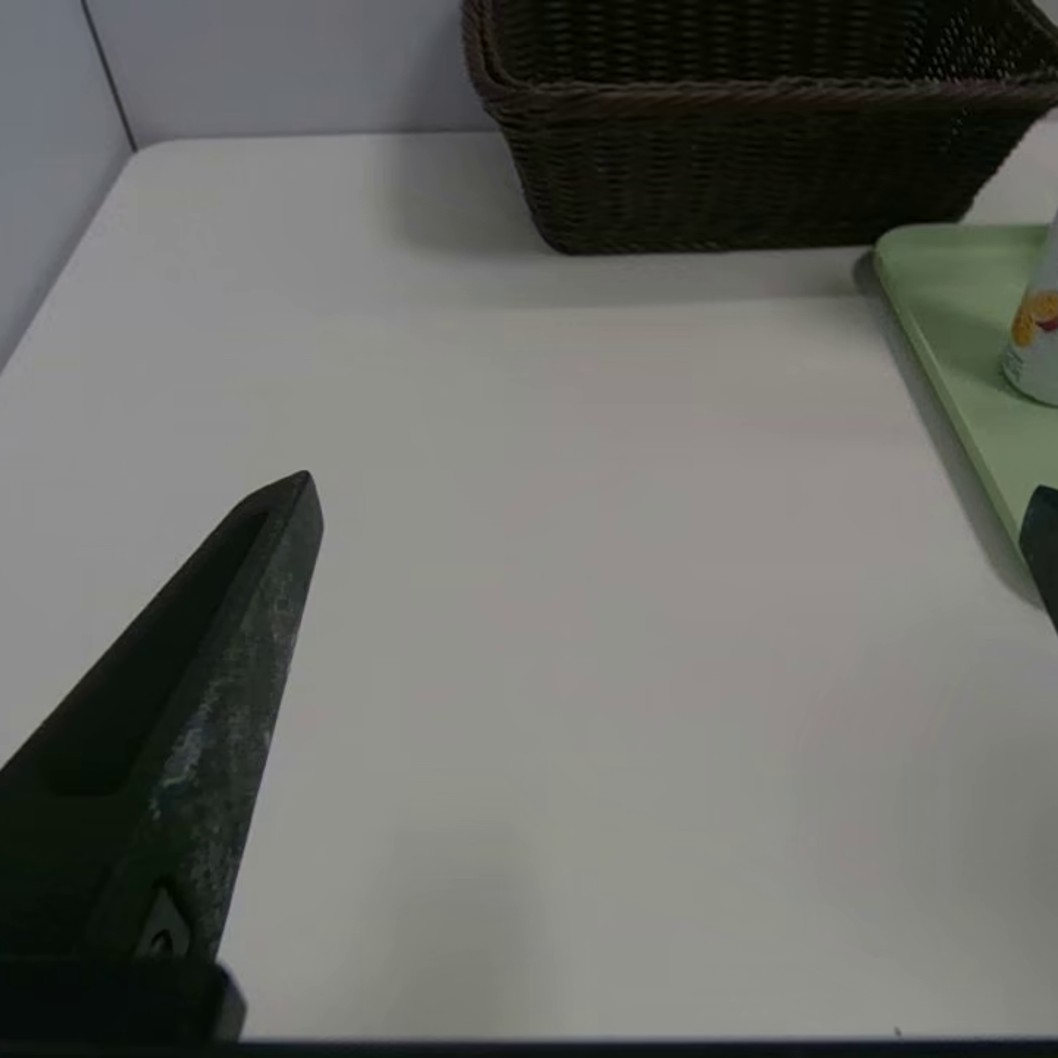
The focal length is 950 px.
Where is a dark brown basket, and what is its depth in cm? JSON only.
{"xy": [719, 122], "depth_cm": 43.7}
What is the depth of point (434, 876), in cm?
27.4
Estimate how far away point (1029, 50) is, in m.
0.48
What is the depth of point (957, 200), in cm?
49.9
